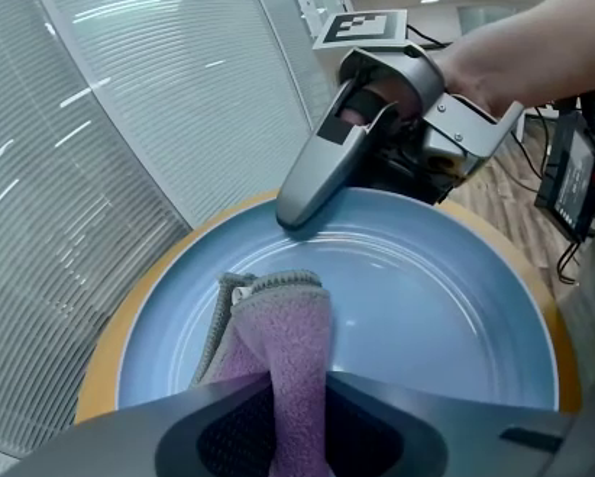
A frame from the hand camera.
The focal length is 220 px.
[request] Give the depth of the spot at 296,157 relative to the camera. Measure in inches. Reply in plain English.
[reply] The camera is 53.0 in from the spot at 296,157.
[request] What is the true 3D distance from the spot at 236,90 to the spot at 466,187? Measure in inches. Reply in plain English.
[reply] I'd say 65.8 in.
[request] So how much further back is the spot at 236,90 than the spot at 125,100, then? Measure in inches. Reply in plain English.
[reply] 14.6 in behind.
